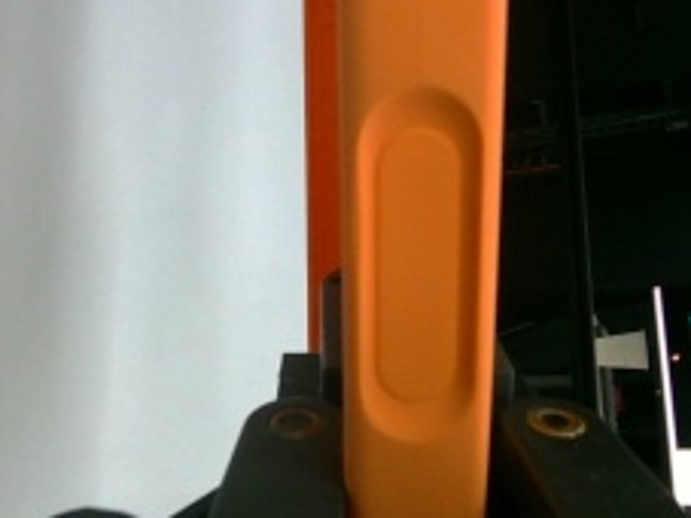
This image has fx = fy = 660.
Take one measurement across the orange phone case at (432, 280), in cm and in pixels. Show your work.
Physical size: about 1.3 cm
Edges: (345, 280), (494, 280)
Size in pixels = 494 - 345 = 149 px
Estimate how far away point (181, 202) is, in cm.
24.1
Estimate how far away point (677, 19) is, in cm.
148.3
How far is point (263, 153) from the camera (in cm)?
30.2
